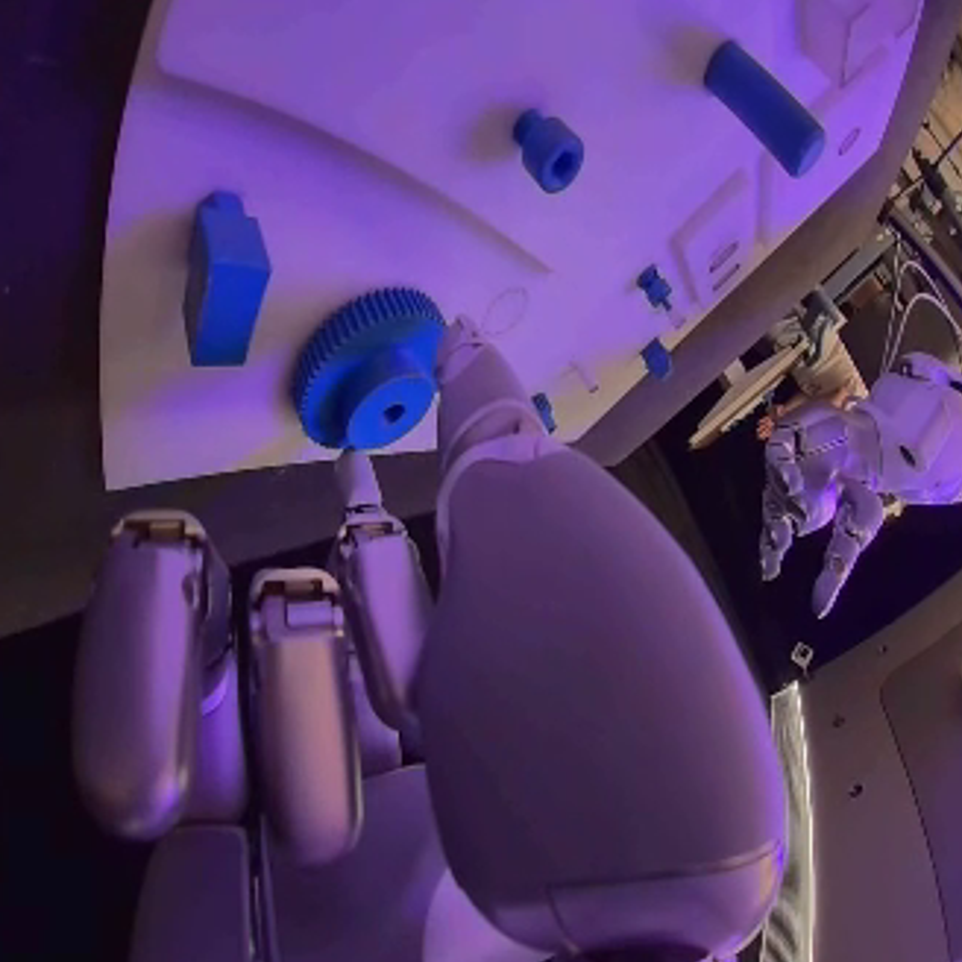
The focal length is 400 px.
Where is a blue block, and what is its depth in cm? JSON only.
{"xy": [224, 274], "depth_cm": 6.4}
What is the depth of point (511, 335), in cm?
18.1
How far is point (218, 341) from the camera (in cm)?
7.5
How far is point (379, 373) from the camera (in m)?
0.13
